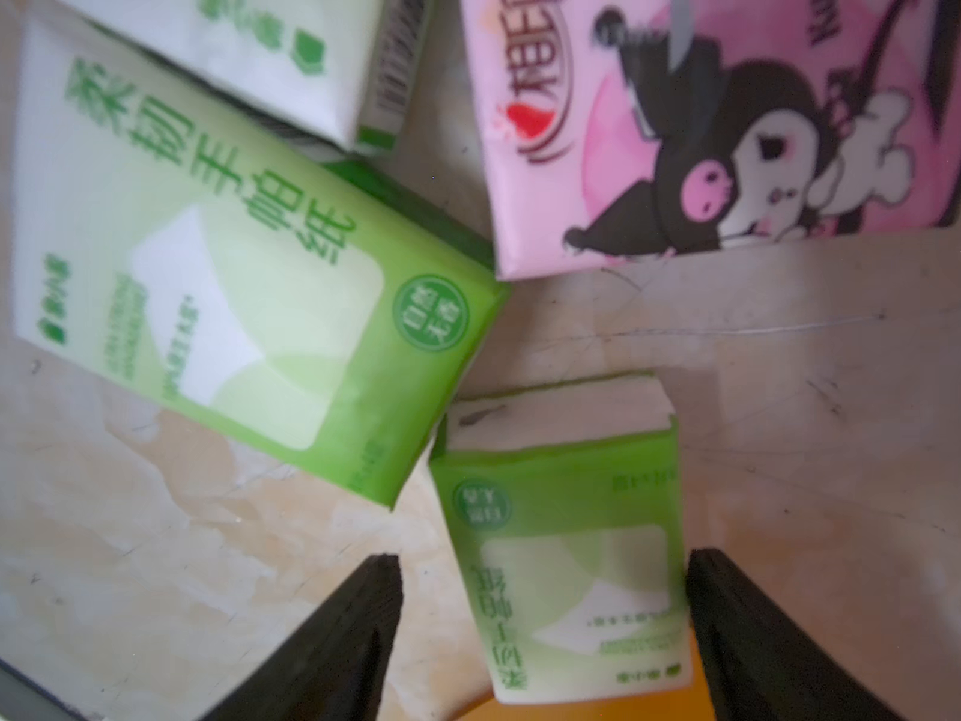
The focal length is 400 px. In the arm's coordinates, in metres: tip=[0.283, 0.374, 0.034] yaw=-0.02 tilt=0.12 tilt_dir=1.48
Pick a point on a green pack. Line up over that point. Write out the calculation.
Green pack: at (565, 562)
Going straight down, the gripper lands at: (539, 586)
Gap right in the image ≈ 0.006 m
Gap up in the image ≈ 0.012 m
Image right, in the arm's axes = (cos(yaw), sin(yaw)) = (cos(-0.02), sin(-0.02)) = (1.000, -0.020)
Image up, in the arm's axes = (-sin(yaw), cos(yaw)) = (0.020, 1.000)
Move = gap right × image right + gap up × image up = 0.006 × (1.000, -0.020) + 0.012 × (0.020, 1.000) = (0.006, 0.012) m
New position = tip + move = (0.283, 0.374) + (0.006, 0.012) = (0.289, 0.386) m
Distance to move = √(0.006² + 0.012²) = 0.013 m
Lined up before moving (within 0.02 m)? 0.013 < 0.02, so yes
